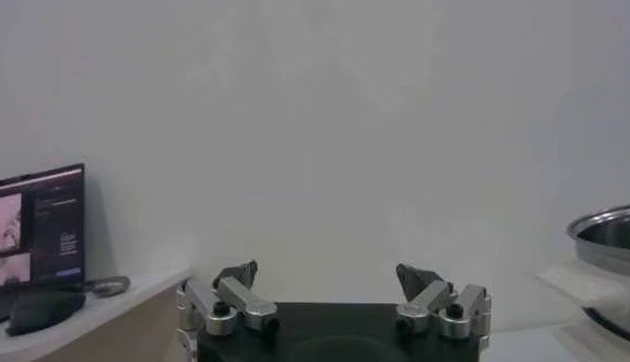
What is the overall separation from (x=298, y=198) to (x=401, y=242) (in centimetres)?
21.0

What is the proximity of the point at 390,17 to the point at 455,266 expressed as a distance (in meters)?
0.471

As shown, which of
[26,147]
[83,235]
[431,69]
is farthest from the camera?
[26,147]

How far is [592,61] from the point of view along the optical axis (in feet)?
1.957

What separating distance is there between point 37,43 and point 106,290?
60.8 centimetres

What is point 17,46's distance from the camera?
0.793 metres

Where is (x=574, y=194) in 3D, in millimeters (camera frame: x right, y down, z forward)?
(444, 24, 599)

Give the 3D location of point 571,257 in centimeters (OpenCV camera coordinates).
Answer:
(44.0, 13.1, 60.1)

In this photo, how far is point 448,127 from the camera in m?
0.635

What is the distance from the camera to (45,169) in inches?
30.76

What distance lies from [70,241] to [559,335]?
0.818 metres

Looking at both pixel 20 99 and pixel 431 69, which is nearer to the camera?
pixel 431 69

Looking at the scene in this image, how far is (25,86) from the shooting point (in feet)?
2.593

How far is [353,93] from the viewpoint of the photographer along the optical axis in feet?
2.181

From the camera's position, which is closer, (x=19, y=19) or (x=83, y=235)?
(x=83, y=235)

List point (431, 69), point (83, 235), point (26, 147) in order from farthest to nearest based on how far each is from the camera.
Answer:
point (26, 147) > point (83, 235) > point (431, 69)

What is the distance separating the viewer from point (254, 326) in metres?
0.153

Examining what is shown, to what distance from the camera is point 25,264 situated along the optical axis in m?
0.713

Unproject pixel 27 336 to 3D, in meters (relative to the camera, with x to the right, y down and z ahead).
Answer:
(-0.345, 0.187, 0.418)

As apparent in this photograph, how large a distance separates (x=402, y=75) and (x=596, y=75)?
0.321 meters

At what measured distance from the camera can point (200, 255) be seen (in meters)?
0.717

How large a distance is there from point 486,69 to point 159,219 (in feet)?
2.280
